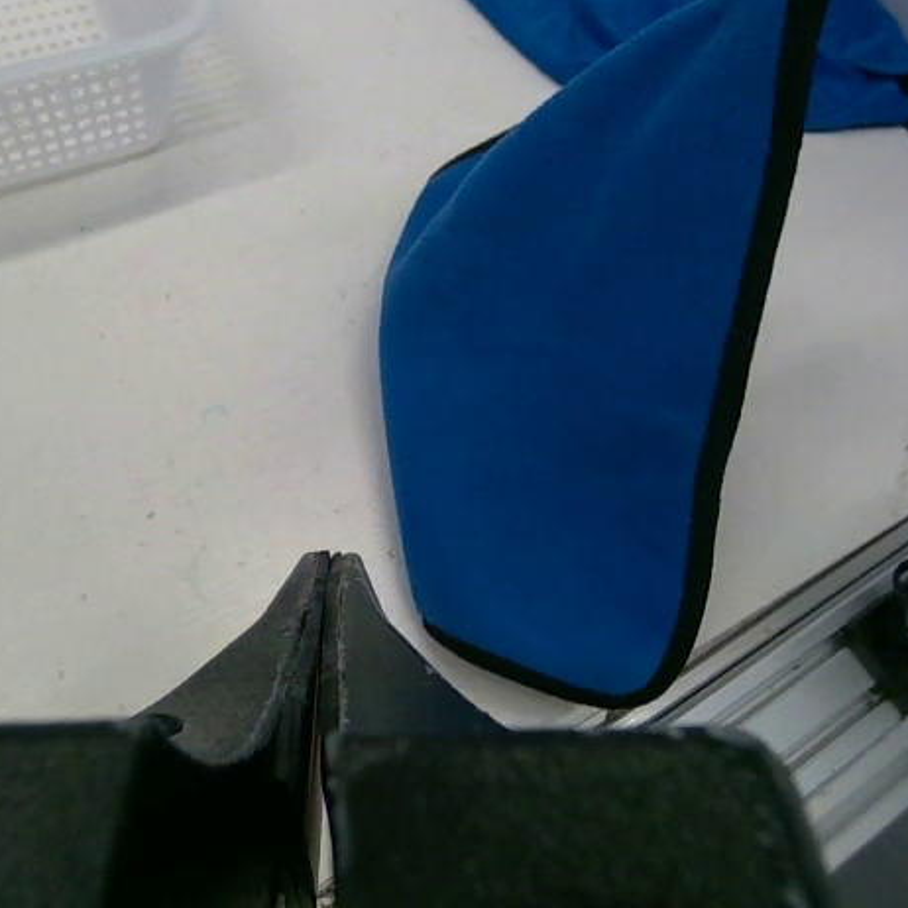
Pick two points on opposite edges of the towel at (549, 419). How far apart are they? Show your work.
True span ~ 25.4 cm
Endpoints: (496, 669), (631, 38)
Span in the image = sqrt((631 - 496)**2 + (669 - 38)**2) = 645 px
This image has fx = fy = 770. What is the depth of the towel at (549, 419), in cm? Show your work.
Distance from the camera = focal length * true span / span in the image = 770 * 25.4 / 645 = 30.3 cm
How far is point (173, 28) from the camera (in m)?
0.39
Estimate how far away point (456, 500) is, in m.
0.36
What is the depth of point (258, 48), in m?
0.54
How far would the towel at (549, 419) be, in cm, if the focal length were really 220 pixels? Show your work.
Distance from the camera = focal length * true span / span in the image = 220 * 25.4 / 645 = 8.7 cm
